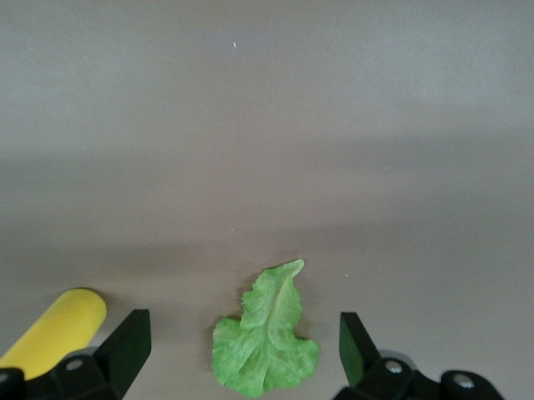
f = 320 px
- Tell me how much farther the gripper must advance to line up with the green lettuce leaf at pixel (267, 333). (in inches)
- 6.4 in ahead.
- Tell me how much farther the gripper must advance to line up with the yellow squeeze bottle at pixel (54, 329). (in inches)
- 3.8 in ahead.
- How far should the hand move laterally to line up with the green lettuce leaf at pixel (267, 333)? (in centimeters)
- Maybe 1.1 cm right.
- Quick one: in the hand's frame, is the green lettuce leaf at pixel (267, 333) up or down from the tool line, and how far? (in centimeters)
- Go 9.9 cm down.
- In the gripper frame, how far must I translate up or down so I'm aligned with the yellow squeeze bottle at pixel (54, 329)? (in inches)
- It's 2.3 in down.
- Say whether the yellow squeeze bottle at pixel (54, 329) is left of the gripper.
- yep
